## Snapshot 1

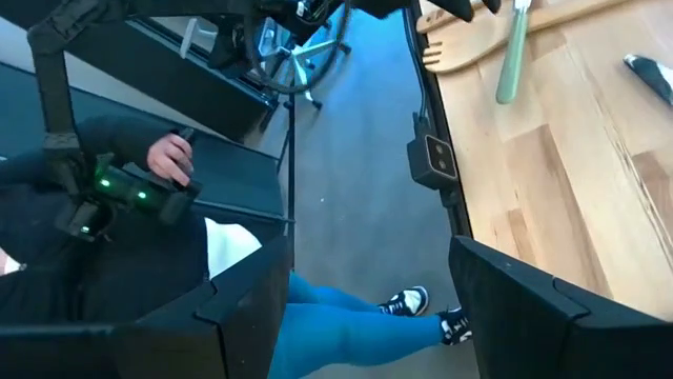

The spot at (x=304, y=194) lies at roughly 2.17 m from the camera.
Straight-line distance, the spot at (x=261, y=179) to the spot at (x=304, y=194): 0.42 m.
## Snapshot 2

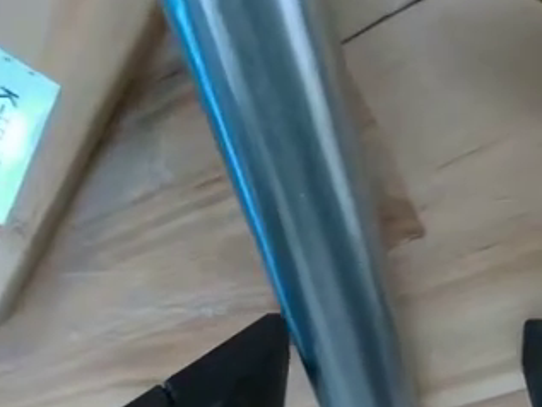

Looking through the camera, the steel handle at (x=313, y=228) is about 0.08 m away.
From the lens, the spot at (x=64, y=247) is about 0.10 m away.
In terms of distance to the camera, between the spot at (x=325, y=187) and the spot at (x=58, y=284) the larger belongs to the spot at (x=58, y=284).
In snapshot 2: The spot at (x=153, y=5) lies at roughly 0.08 m from the camera.
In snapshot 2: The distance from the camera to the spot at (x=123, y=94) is 0.09 m.
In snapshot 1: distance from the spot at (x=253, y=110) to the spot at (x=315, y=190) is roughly 1.23 m
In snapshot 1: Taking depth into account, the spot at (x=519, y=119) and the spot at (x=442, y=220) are 1.06 m apart.
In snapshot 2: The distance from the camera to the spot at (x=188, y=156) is 0.09 m.
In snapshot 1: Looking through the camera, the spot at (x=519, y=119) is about 0.33 m away.
